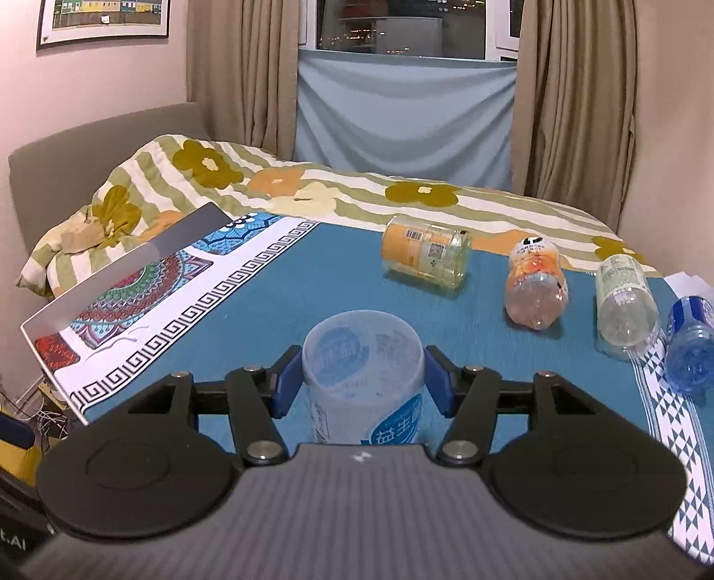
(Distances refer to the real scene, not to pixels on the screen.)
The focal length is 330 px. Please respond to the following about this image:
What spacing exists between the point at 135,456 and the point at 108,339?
0.931 ft

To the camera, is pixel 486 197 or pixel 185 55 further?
pixel 185 55

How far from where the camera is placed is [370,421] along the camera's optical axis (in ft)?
0.375

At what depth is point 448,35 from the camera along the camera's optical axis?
4.160 ft

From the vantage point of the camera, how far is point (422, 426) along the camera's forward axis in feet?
0.611

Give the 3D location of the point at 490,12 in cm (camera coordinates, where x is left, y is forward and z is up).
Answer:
(-62.1, 113.0, 124.8)

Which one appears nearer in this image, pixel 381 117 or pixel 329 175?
pixel 329 175

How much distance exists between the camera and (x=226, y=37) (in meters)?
1.316

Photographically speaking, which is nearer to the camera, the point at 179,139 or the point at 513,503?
the point at 513,503

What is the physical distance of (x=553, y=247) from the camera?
297 mm

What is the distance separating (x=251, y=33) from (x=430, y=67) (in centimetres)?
91.3

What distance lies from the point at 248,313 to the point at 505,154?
61.00 inches

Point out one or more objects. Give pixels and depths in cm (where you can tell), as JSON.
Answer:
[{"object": "blue cloth", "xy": [277, 307], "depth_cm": 30.4}, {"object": "translucent plastic cup", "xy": [362, 379]}]

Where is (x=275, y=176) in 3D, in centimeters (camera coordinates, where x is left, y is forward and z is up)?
(36.0, 133.1, 40.9)

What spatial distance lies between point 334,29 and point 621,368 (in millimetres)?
1841

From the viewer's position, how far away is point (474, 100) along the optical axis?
1372 mm

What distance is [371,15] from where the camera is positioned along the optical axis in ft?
4.339

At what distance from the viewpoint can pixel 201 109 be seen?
1.541 meters
